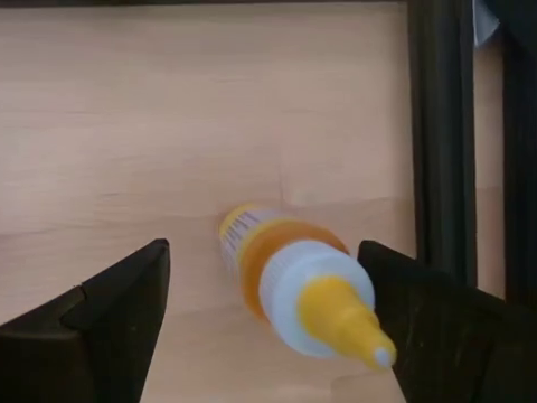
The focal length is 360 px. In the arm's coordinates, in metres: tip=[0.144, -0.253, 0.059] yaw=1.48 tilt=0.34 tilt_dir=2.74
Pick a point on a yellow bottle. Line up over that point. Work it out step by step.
Yellow bottle: pixel (298, 281)
Where the gripper would land: (270, 264)
Offset right in the image ≈ 0.002 m
Offset up in the image ≈ 0.000 m
Image right, in the arm's axes = (cos(yaw), sin(yaw)) = (cos(1.48), sin(1.48)) = (0.091, 0.996)
Image up, in the arm's axes = (-sin(yaw), cos(yaw)) = (-0.996, 0.091)
Move = offset right · image right + offset up · image up = 0.002 · (0.091, 0.996) + 0.000 · (-0.996, 0.091) = (0.000, 0.002) m
Target = tip + move = (0.144, -0.253) + (0.000, 0.002) = (0.144, -0.251) m
Length of the move = √(0.000² + 0.002²) = 0.002 m
Lined up before moving (within 0.02 m)? 0.002 < 0.02, so yes
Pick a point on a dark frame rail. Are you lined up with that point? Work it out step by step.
Dark frame rail: pixel (437, 147)
Where the gripper would land: (270, 264)
Offset right in the image ≈ 0.098 m
Offset up in the image ≈ 0.044 m
Image right, in the arm's axes = (cos(yaw), sin(yaw)) = (cos(1.48), sin(1.48)) = (0.091, 0.996)
Image up, in the arm's axes = (-sin(yaw), cos(yaw)) = (-0.996, 0.091)
Move = offset right · image right + offset up · image up = 0.098 · (0.091, 0.996) + 0.044 · (-0.996, 0.091) = (-0.035, 0.102) m
Target = tip + move = (0.144, -0.253) + (-0.035, 0.102) = (0.109, -0.151) m
Length of the move = √((-0.035)² + 0.102²) = 0.108 m
Lined up (within 0.02 m)? 0.108 ≥ 0.02, so no
